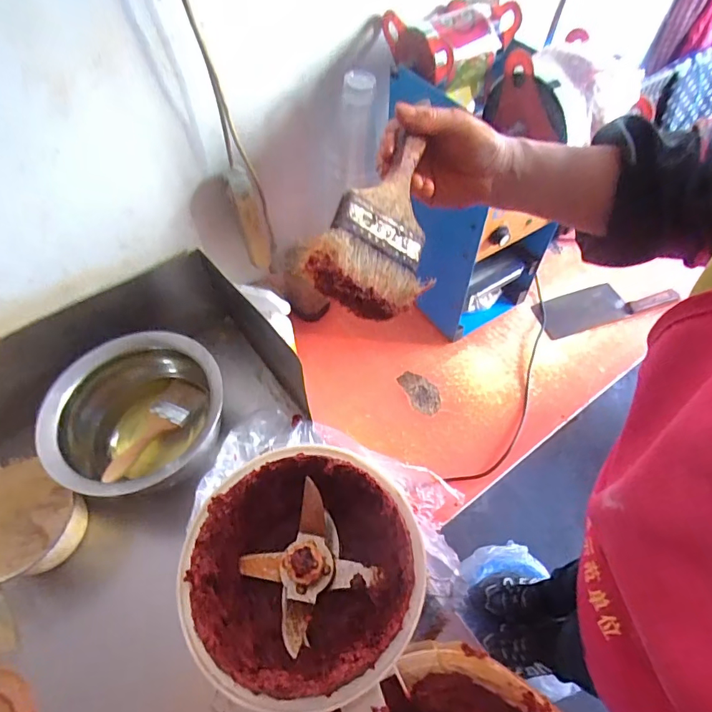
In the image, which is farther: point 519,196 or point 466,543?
point 466,543

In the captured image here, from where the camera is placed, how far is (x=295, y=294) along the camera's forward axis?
896mm

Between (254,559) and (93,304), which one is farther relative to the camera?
(93,304)

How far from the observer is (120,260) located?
68.8 centimetres

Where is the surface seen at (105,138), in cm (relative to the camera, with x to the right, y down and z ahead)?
(-32.9, -28.7, 60.1)

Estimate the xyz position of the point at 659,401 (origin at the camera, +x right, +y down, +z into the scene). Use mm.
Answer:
(188, 28, 283)

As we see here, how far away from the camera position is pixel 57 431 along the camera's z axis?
0.637 meters

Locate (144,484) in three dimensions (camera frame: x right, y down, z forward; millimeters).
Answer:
(-276, 168, 596)

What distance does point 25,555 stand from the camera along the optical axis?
64.4 cm

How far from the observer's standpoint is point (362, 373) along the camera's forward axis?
0.915 m

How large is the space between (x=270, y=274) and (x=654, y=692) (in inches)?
30.12

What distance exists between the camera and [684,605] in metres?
0.201

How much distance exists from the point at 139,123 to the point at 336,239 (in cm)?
48.3

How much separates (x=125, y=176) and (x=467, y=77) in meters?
0.535

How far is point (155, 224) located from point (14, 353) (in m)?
0.300

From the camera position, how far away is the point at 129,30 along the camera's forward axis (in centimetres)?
55.0

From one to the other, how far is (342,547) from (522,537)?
1.222 metres

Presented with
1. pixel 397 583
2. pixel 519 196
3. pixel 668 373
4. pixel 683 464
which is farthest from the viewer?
pixel 397 583

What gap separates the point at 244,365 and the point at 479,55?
0.619 m

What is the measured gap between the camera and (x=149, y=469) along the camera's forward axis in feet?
2.326

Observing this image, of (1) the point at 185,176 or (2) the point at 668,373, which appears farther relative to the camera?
(1) the point at 185,176

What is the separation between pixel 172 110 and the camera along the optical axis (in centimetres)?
61.8

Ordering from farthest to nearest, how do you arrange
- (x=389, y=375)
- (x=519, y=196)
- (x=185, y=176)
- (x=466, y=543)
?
(x=466, y=543)
(x=389, y=375)
(x=185, y=176)
(x=519, y=196)
